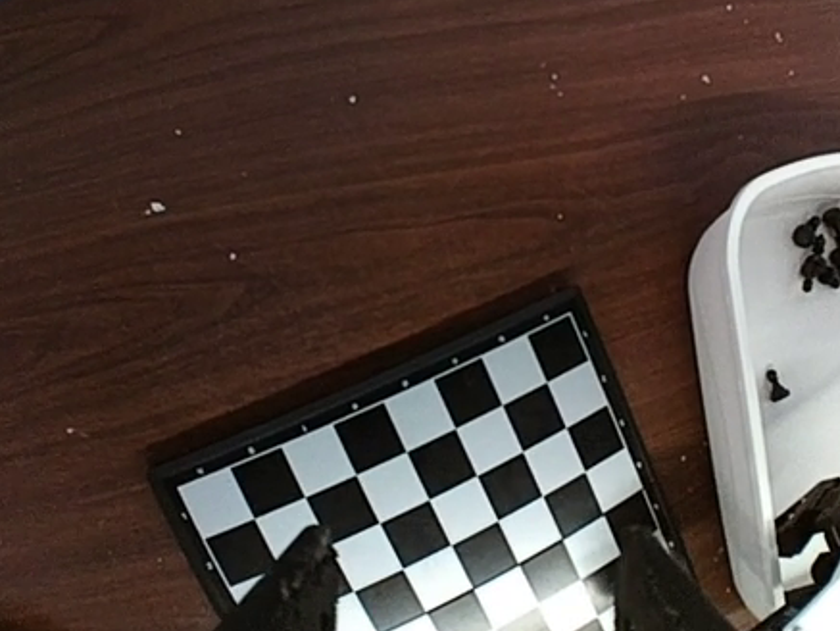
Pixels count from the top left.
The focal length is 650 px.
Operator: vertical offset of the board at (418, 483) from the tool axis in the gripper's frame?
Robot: 19.1 centimetres down.
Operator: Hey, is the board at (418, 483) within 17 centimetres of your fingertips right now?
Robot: No.
